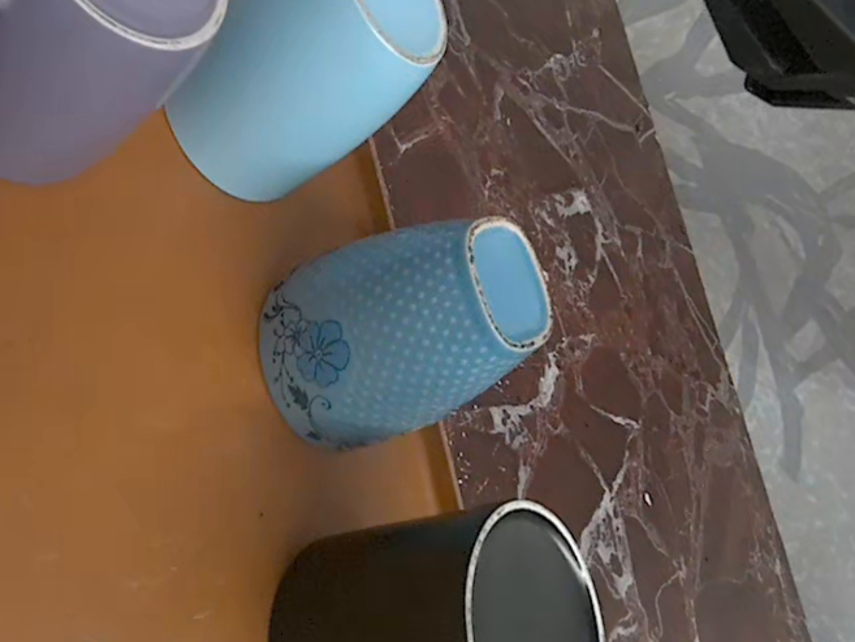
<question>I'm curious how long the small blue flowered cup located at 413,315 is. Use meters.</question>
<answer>0.119 meters</answer>
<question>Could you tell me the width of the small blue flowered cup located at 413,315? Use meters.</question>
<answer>0.071 meters</answer>
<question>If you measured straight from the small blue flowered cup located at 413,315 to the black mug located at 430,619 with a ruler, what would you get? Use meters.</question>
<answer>0.099 meters</answer>
